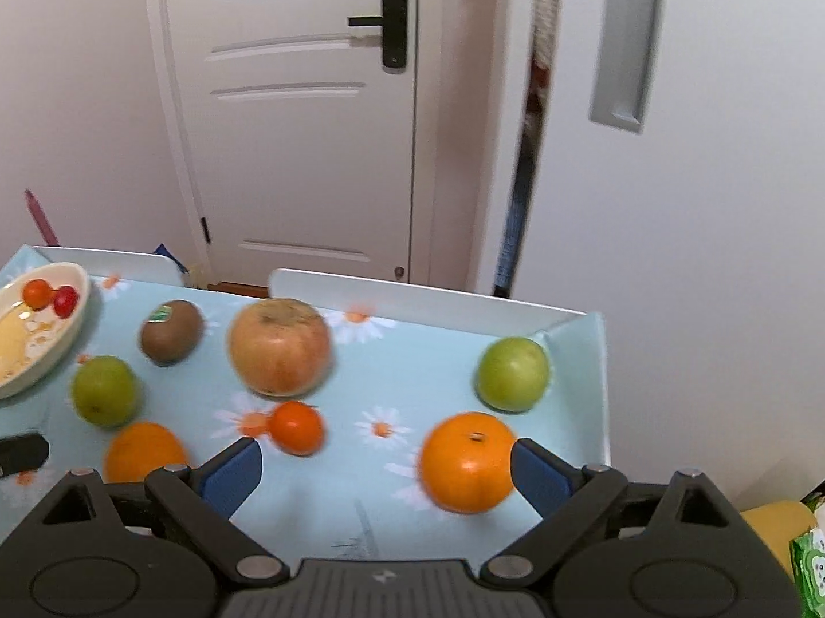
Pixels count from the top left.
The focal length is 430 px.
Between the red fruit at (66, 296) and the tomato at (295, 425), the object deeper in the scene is the red fruit.
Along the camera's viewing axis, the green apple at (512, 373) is 27.7 cm out.
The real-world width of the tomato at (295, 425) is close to 3.6 cm.
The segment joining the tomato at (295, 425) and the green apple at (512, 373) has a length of 14.5 cm.
